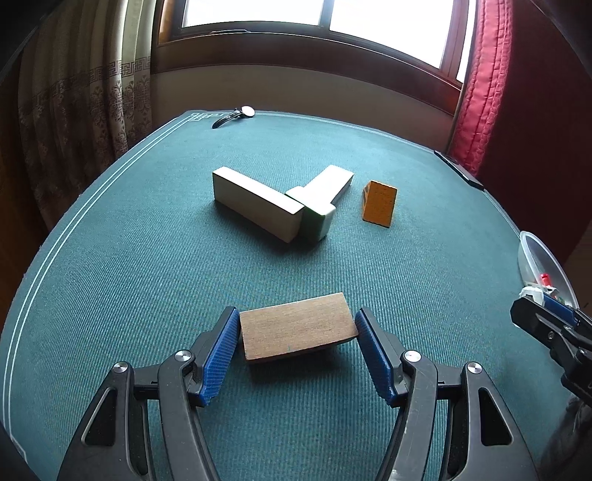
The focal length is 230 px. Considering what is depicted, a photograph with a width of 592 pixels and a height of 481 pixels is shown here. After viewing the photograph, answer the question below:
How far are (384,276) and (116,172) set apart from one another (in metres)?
0.347

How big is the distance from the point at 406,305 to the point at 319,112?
65.2 centimetres

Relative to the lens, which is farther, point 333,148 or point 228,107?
point 228,107

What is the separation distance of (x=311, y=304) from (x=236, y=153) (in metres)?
0.243

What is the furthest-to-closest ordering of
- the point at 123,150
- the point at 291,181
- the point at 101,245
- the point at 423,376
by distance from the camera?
the point at 123,150 > the point at 291,181 > the point at 101,245 > the point at 423,376

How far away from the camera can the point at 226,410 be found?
0.092 metres

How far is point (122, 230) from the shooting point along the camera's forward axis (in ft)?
0.529

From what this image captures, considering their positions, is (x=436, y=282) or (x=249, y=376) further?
(x=436, y=282)

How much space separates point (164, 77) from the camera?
0.489m

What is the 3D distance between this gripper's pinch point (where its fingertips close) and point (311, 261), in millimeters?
49

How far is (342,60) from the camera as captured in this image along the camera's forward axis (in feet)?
1.602

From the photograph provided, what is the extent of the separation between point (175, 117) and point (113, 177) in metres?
0.538

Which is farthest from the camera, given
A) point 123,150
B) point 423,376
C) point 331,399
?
point 123,150

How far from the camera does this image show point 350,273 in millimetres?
167

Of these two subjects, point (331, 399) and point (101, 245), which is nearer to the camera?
point (331, 399)

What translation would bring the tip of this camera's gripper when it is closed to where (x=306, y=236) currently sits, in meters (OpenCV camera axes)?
(0.008, -0.046, 0.052)

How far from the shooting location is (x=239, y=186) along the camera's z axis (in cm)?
17.3

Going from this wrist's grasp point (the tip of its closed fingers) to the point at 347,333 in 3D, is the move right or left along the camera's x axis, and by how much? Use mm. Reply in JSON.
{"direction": "right", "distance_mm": 26}

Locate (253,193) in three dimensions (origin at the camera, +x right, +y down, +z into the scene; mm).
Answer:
(-33, -44, 168)

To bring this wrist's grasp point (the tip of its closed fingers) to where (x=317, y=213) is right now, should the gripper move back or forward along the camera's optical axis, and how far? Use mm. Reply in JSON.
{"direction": "forward", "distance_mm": 33}

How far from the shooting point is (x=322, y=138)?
36.0 cm

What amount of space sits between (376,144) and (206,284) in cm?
40.8

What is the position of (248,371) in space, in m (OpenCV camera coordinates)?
(-0.026, 0.065, 0.109)

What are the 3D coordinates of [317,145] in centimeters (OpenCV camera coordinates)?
(3.3, -16.8, 33.5)

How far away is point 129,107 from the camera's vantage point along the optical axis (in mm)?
467

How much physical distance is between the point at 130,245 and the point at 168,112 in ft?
2.270

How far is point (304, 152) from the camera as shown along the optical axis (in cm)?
30.4
